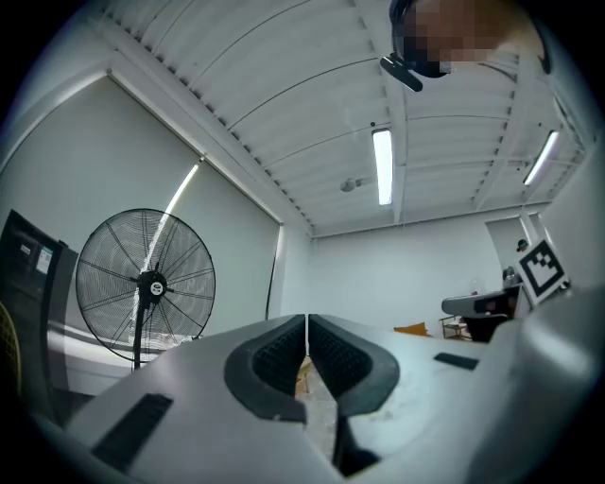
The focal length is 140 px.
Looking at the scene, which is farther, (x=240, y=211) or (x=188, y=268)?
(x=240, y=211)

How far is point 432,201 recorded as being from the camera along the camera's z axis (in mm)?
2166

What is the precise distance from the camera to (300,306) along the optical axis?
256.6cm

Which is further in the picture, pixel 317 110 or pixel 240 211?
pixel 240 211

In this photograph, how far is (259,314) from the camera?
6.421 feet

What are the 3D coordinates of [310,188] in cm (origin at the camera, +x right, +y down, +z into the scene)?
(11.4, -91.6, 232.8)

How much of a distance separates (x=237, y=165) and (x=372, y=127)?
1769 mm

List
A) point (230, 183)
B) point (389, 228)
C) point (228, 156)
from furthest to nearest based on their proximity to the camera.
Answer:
point (389, 228), point (230, 183), point (228, 156)

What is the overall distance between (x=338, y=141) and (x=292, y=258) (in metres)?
2.003

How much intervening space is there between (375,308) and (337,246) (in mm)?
1555

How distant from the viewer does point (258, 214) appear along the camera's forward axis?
2262 millimetres

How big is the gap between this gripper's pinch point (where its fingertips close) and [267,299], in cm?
232.9

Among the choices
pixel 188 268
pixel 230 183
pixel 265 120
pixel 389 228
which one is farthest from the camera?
pixel 389 228

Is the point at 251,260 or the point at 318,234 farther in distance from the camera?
the point at 318,234

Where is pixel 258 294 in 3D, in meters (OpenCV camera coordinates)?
(-0.682, 0.788, 2.019)

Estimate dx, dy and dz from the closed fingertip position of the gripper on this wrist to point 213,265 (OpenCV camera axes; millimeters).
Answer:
(-599, 96, 720)

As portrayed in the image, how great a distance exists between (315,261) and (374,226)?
5.101 feet

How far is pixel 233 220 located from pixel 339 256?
89.39 inches

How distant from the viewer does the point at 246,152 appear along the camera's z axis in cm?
169.4

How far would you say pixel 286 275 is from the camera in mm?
2346

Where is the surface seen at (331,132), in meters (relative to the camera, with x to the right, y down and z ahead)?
(0.326, -1.305, 1.431)

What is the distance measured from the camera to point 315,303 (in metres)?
2.865

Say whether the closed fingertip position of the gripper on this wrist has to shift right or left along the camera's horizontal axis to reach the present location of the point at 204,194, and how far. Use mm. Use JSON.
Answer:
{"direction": "left", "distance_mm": 1173}

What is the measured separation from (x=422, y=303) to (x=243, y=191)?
3.548 metres

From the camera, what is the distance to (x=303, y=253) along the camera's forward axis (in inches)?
120.90

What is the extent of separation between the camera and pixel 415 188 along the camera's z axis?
1994mm

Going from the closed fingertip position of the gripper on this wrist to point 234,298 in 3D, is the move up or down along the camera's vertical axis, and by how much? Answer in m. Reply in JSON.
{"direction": "down", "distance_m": 0.659}
